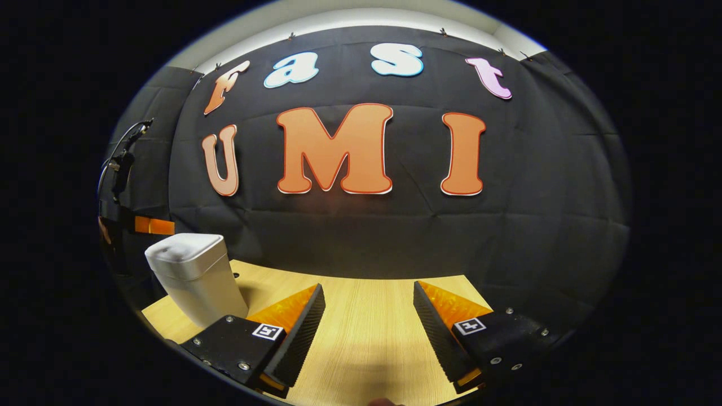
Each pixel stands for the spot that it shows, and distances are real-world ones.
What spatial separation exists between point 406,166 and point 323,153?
0.790 feet

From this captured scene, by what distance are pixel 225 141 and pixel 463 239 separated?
95.8 centimetres

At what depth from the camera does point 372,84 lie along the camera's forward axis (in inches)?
17.13

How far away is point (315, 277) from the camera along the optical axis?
642 mm

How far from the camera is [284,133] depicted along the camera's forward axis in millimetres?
490

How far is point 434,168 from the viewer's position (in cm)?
47.9

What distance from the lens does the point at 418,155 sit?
0.474 meters

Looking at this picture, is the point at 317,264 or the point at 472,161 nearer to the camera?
the point at 472,161

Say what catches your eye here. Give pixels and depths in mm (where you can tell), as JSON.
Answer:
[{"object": "wooden table", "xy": [366, 332], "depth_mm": 369}, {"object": "dark fixture", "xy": [120, 163]}]

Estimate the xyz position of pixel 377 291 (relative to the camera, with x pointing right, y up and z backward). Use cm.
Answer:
(5.8, -33.3, -56.5)

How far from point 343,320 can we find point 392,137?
0.605 m

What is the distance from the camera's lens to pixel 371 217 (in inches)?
21.26

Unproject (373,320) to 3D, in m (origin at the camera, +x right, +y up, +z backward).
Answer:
(0.036, -0.366, -0.424)

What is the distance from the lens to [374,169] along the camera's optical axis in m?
0.492

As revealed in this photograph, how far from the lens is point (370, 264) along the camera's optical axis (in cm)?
60.4

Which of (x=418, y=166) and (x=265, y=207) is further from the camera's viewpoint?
(x=265, y=207)

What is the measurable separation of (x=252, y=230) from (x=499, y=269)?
1032mm
